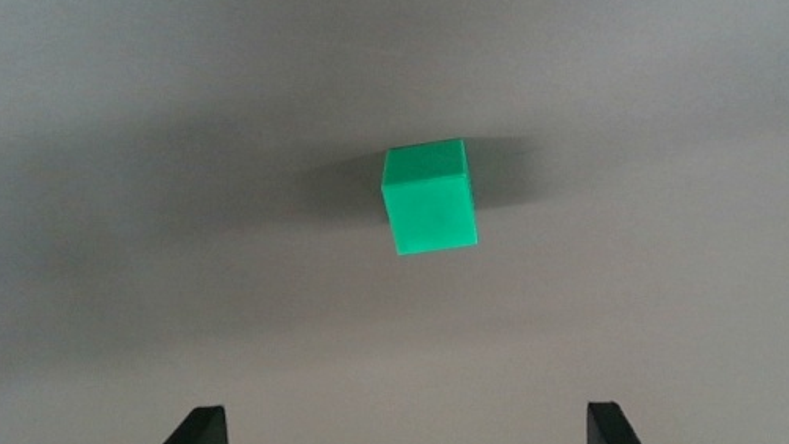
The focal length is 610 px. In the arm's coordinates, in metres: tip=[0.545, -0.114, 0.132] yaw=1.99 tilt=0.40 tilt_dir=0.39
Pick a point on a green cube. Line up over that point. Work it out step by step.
Green cube: pixel (425, 178)
Going straight down, the gripper lands at: (422, 216)
Gap right in the picture ≈ 0.002 m
Gap up in the picture ≈ 0.017 m
Picture right, in the arm's axes = (cos(yaw), sin(yaw)) = (cos(1.99), sin(1.99)) = (-0.407, 0.913)
Picture up, in the arm's axes = (-sin(yaw), cos(yaw)) = (-0.913, -0.407)
Move = gap right × picture right + gap up × picture up = 0.002 × (-0.407, 0.913) + 0.017 × (-0.913, -0.407) = (-0.016, -0.005) m
New position = tip + move = (0.545, -0.114) + (-0.016, -0.005) = (0.529, -0.119) m
Distance to move = √((-0.016)² + (-0.005)²) = 0.017 m
Lined up before the move (within 0.02 m)? 0.017 < 0.02, so yes
